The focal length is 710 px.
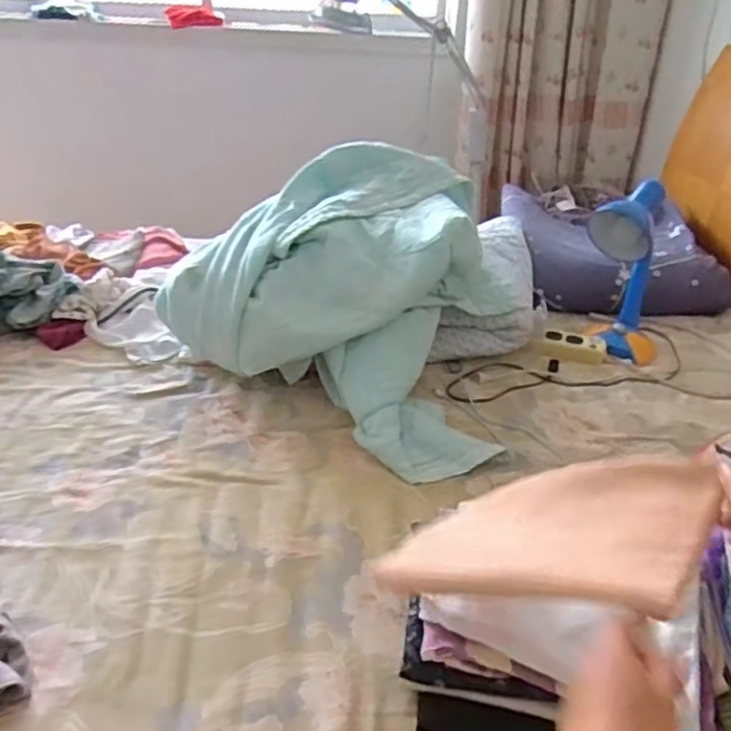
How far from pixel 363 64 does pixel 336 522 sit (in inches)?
77.07

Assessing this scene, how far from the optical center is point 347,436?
46.10 inches

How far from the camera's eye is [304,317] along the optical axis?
46.90 inches

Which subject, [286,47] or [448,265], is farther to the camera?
[286,47]

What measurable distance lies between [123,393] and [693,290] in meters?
1.237

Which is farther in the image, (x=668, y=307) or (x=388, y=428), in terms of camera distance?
(x=668, y=307)

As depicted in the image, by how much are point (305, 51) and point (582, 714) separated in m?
2.510

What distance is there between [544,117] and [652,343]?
1312 mm

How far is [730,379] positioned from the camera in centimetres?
140.8

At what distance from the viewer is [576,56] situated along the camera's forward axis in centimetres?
243.5

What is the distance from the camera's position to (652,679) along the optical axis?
0.445 metres

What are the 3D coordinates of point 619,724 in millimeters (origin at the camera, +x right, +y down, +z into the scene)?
(147, 208, 413)

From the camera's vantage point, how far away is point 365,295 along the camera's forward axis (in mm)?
1196

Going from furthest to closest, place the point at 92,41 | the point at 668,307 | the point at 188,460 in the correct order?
the point at 92,41 > the point at 668,307 > the point at 188,460

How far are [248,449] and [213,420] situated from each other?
0.094 m

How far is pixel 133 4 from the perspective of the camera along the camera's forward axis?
2.544 meters

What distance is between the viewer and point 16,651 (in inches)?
29.84

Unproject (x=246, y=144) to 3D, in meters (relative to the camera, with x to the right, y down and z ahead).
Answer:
(-0.459, -0.856, 2.752)

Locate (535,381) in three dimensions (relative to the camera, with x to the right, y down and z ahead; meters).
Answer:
(0.326, 0.031, 1.365)

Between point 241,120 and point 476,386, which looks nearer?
point 476,386

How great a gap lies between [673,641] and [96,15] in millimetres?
2647

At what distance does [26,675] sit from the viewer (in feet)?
2.416

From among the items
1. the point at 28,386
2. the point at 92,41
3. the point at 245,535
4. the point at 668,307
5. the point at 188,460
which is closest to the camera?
the point at 245,535
